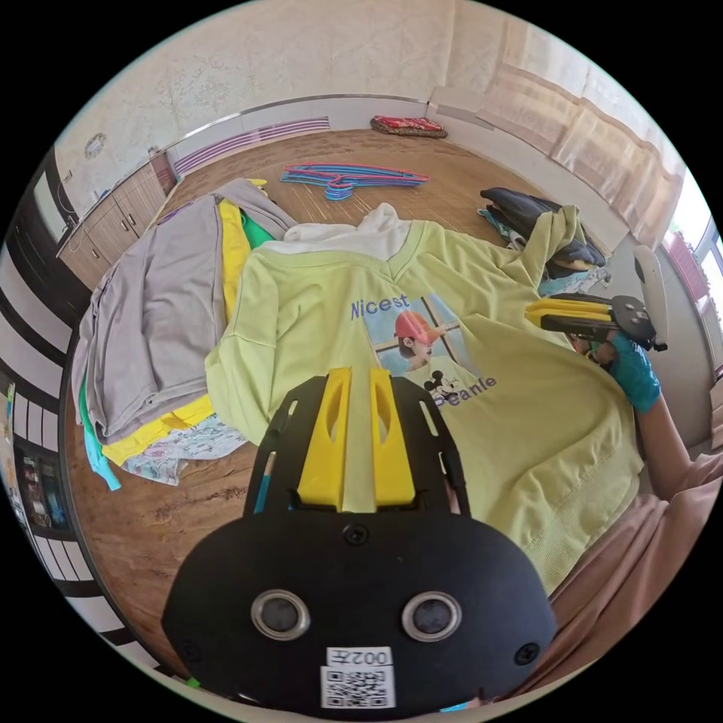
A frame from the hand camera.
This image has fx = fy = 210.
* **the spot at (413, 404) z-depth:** 0.094 metres
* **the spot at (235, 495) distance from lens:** 0.631 metres
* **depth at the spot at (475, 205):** 0.483 metres
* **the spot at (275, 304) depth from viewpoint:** 0.217 metres
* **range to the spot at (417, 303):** 0.283 metres
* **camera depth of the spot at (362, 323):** 0.261 metres
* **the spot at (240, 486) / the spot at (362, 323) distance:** 0.788 metres
